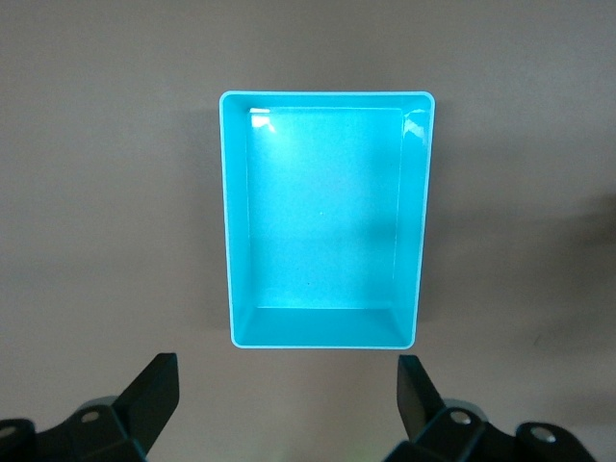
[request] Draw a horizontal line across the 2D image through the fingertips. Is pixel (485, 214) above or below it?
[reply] above
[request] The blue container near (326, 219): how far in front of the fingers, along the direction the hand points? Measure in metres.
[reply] 0.393 m
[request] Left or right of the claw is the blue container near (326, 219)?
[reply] right
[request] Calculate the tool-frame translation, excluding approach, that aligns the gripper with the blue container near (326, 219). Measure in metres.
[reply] 0.033 m to the right and 0.050 m up
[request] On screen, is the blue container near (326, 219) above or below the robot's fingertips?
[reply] above
